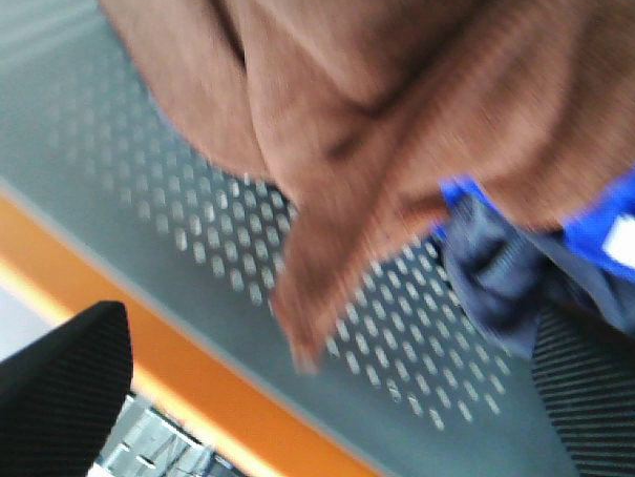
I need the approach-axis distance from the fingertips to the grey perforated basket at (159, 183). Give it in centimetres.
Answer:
Approx. 13.6 centimetres.
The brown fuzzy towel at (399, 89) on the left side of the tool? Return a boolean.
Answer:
False
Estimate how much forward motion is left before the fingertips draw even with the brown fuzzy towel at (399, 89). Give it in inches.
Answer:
Approx. 2.7 inches.
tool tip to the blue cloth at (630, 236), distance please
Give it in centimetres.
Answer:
Approx. 14.9 centimetres.
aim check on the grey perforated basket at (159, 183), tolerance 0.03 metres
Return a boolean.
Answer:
False
